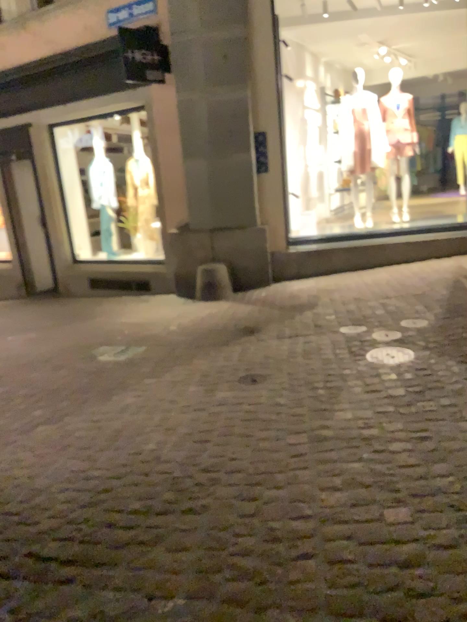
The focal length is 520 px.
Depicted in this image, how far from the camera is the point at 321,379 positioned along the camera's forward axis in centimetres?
327

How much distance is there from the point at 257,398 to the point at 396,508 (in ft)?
4.24

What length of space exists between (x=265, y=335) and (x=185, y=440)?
177 cm

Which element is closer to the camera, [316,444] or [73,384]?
[316,444]

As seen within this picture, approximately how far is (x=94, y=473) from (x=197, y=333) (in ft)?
7.72

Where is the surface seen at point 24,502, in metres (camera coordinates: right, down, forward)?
(-0.91, 0.87, 2.30)

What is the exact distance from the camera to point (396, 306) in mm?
4566

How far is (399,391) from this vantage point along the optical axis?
293 cm

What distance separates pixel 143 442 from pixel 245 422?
549 millimetres

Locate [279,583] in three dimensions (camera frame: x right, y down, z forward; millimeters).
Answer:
(148, 875, 1644)

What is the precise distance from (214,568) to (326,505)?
1.65 feet

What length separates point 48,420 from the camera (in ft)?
10.5

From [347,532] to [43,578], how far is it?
3.50ft

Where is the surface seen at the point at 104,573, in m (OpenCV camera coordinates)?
(-0.44, 0.92, 1.79)

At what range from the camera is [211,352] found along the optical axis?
13.5ft

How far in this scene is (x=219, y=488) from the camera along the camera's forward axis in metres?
2.22

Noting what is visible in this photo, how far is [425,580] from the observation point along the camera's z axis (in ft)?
5.21

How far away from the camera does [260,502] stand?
2.08 meters

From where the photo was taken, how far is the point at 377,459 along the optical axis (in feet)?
7.44
